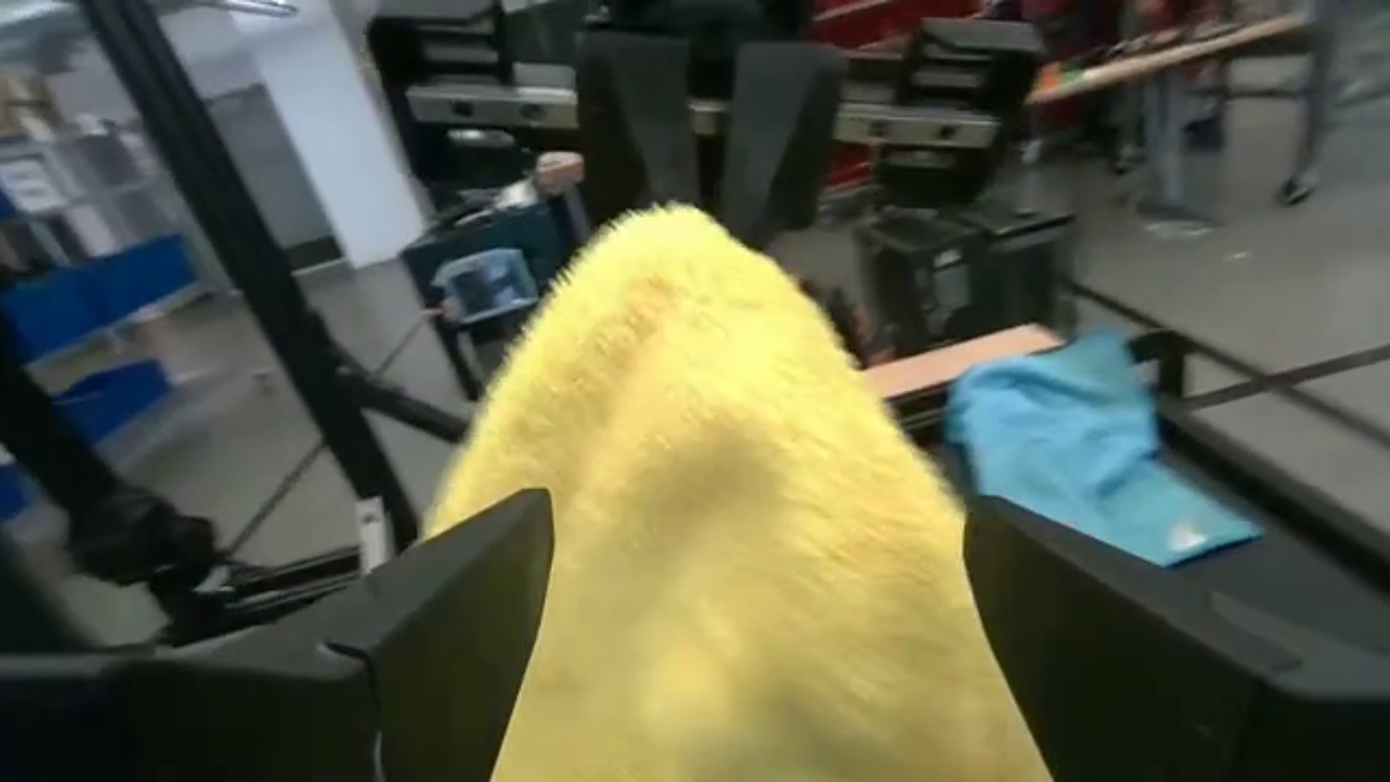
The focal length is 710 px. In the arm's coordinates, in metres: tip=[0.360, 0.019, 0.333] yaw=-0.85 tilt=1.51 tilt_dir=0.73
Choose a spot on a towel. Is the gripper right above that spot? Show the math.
Towel: at (717, 437)
Going straight down, the gripper lands at: (778, 563)
Error right in the image ~ -0.005 m
Error up in the image ~ 0.012 m
Image right, in the arm's axes = (cos(yaw), sin(yaw)) = (cos(-0.85), sin(-0.85)) = (0.660, -0.751)
Image up, in the arm's axes = (-sin(yaw), cos(yaw)) = (0.751, 0.660)
Move = error right * image right + error up * image up = -0.005 * (0.660, -0.751) + 0.012 * (0.751, 0.660) = (0.006, 0.012) m
New position = tip + move = (0.360, 0.019) + (0.006, 0.012) = (0.366, 0.031) m
Distance to move = sqrt(0.006**2 + 0.012**2) = 0.013 m
Lined up (within 0.02 m)? 0.013 < 0.02, so yes
